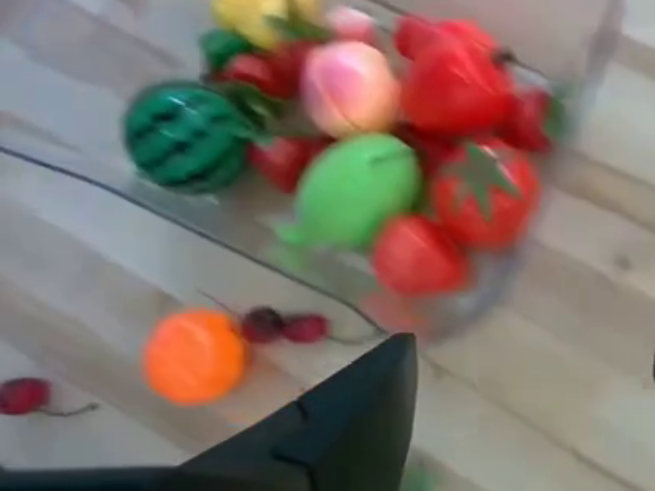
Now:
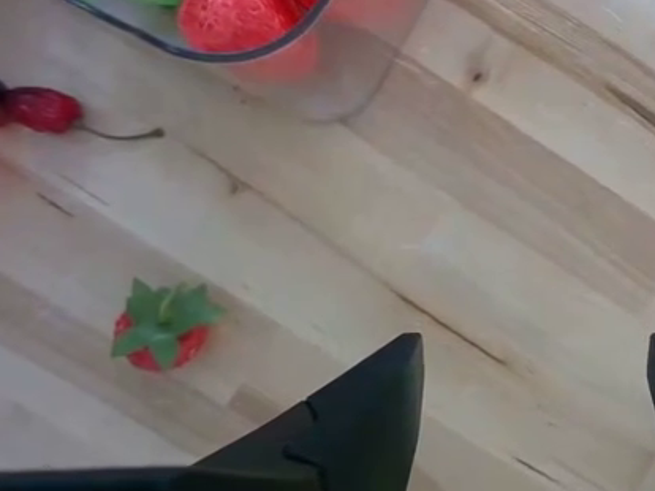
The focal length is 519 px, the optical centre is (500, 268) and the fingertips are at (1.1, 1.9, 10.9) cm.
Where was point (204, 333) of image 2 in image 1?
out of view
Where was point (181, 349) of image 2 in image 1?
out of view
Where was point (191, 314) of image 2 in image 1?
[416, 485]
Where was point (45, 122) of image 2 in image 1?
[306, 339]
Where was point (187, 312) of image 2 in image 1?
[413, 484]
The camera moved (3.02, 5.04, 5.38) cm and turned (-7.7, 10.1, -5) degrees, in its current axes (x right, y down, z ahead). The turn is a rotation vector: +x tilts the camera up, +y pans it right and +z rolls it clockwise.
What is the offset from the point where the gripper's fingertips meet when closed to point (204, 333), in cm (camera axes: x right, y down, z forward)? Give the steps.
In image 1: out of view, so can't triangulate
Estimated depth: about 21.9 cm
Right of the camera = (x - centre x) * depth / focal length = (204 - 500) * 21.9 / 519 = -12.5 cm
Down from the camera = (y - centre y) * depth / focal length = (333 - 268) * 21.9 / 519 = 2.7 cm
Offset = (right, down, depth) - fingertips = (-12.5, 2.7, 21.9) - (1.1, 1.9, 10.9) = (-13.6, 0.8, 11.0) cm
If I closed now, would that point be between the fingertips? no
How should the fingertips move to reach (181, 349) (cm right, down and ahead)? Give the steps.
In image 1: out of view, so can't triangulate
Estimated depth: about 20.4 cm
Right of the camera: about -12.7 cm
Down from the camera: about 3.2 cm
Offset = (right, down, depth) - fingertips = (-12.7, 3.2, 20.4) - (1.1, 1.9, 10.9) = (-13.8, 1.3, 9.5) cm
If I closed now, would that point be between the fingertips? no
